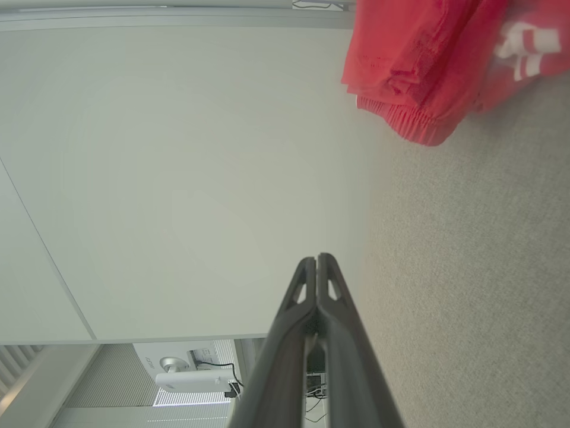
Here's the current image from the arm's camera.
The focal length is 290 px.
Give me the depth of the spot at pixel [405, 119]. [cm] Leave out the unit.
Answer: 17.3
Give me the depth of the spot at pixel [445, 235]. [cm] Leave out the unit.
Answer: 22.7
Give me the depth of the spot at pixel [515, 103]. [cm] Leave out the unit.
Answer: 15.8
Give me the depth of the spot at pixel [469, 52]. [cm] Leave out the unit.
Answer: 13.9
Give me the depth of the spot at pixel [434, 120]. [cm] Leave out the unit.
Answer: 16.0
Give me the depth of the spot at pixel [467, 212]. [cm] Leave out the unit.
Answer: 19.8
